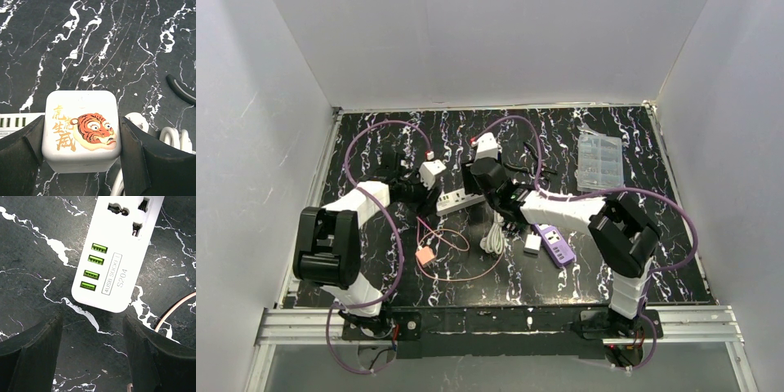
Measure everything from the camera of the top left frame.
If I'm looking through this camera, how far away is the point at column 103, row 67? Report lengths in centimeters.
around 29.1 cm

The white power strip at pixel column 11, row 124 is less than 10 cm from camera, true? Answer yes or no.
no

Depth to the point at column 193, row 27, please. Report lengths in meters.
around 0.309 m

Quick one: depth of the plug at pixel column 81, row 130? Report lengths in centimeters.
around 12.2 cm

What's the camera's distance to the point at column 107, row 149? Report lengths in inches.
around 4.6 in

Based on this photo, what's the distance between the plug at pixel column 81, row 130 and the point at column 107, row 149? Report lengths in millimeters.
around 22 mm

